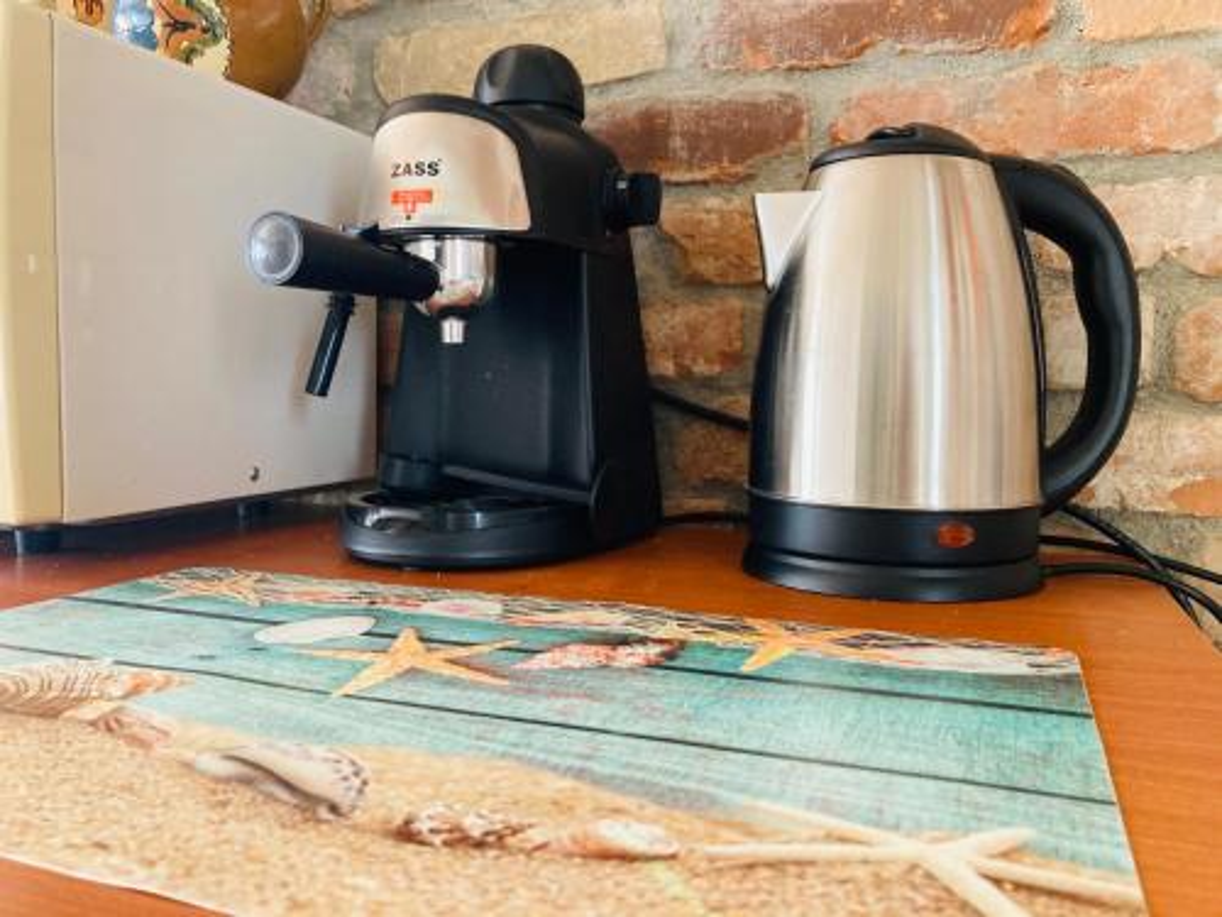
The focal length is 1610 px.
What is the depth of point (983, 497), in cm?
84.1
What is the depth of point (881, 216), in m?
0.850
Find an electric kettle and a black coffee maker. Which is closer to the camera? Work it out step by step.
Electric kettle: pixel (925, 370), depth ~ 84.0 cm
Black coffee maker: pixel (494, 326), depth ~ 98.5 cm
Depths: 84.0 < 98.5
Closer to the camera: electric kettle
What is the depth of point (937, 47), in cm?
103.0
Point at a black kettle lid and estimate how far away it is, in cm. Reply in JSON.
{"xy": [903, 145], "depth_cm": 85.0}
